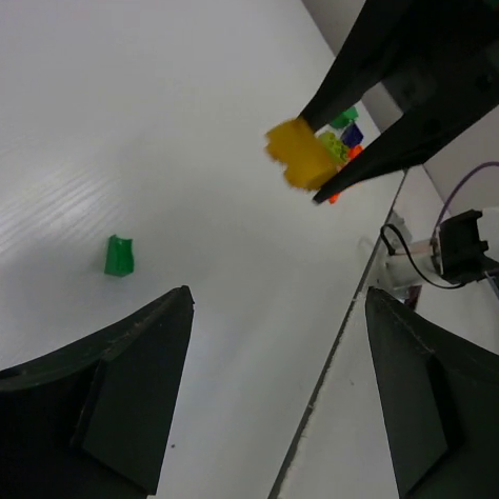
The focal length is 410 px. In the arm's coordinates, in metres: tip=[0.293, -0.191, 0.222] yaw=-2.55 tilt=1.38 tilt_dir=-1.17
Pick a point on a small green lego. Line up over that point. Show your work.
Small green lego: at (119, 264)
Spot straight below the gripper: (72, 366)
Error right in the image ≈ 0.014 m
Error up in the image ≈ 0.078 m
Image right, in the arm's axes = (cos(yaw), sin(yaw)) = (cos(-2.55), sin(-2.55)) = (-0.830, -0.558)
Image up, in the arm's axes = (-sin(yaw), cos(yaw)) = (0.558, -0.830)
Move = error right · image right + error up · image up = 0.014 · (-0.830, -0.558) + 0.078 · (0.558, -0.830) = (0.032, -0.073) m
Target = tip + move = (0.293, -0.191) + (0.032, -0.073) = (0.325, -0.264) m
Distance to move = √(0.032² + (-0.073)²) = 0.080 m
Already lined up (within 0.02 m)? 0.080 ≥ 0.02, so no
